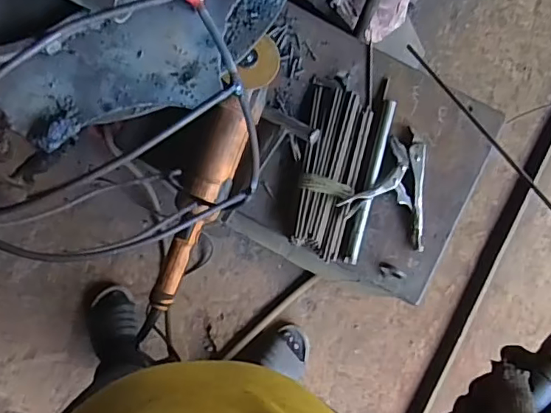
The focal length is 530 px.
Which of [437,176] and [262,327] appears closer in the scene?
[437,176]

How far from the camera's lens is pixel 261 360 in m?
1.207

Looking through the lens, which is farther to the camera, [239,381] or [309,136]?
[309,136]

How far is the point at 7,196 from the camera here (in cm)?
93.5

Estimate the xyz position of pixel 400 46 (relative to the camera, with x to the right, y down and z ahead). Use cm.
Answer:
(27.3, -34.9, 115.4)

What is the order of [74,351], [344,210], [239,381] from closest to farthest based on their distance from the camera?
[239,381] → [344,210] → [74,351]

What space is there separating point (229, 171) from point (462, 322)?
802 mm

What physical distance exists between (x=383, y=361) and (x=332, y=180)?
666 millimetres

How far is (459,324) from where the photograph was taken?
1.250 meters

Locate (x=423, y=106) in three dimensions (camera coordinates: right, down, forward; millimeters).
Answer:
(221, -150, 788)

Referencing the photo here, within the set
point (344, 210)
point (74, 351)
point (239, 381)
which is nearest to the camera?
point (239, 381)

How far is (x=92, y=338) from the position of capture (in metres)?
1.193

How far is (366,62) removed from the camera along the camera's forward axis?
80.4cm

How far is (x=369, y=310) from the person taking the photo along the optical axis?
1.265 metres

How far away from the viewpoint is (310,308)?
125.2cm

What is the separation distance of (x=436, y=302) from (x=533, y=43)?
72.1 cm

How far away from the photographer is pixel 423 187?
2.491 feet

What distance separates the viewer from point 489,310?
1296 mm

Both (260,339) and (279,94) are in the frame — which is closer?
(279,94)

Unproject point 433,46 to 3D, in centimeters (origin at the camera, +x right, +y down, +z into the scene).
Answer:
(41.0, -41.6, 136.3)

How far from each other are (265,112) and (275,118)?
0.66 inches

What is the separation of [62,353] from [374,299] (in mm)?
725

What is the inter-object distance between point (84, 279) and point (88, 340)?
0.136 meters
